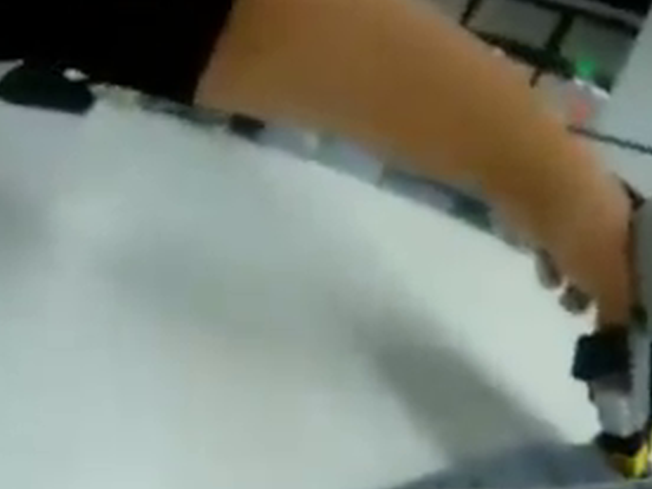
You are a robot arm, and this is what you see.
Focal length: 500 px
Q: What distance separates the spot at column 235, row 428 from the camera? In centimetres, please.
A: 16.9 centimetres.
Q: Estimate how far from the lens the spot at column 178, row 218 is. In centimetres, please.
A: 31.0 centimetres.
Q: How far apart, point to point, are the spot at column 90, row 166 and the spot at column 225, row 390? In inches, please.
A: 8.7 inches.
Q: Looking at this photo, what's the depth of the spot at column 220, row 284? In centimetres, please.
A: 26.0 centimetres.
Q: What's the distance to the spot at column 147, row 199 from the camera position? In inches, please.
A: 12.4 inches.
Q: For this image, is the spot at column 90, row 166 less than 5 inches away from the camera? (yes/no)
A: No.
